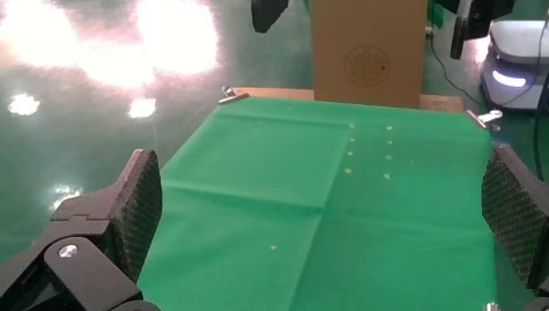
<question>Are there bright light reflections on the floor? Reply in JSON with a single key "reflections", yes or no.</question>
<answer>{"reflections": "yes"}</answer>
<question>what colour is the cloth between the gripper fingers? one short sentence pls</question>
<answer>The cloth is green.</answer>
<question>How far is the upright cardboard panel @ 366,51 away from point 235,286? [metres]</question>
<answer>approx. 1.42 m</answer>
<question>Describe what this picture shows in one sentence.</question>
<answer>A gripper's two dark fingers are either side of a creased green cloth clipped down at its corners, with a brown cardboard piece standing behind it and a shiny floor around.</answer>
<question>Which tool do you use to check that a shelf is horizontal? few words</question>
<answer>A spirit level</answer>
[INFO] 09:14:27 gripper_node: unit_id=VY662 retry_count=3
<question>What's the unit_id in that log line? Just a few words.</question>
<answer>VY662</answer>
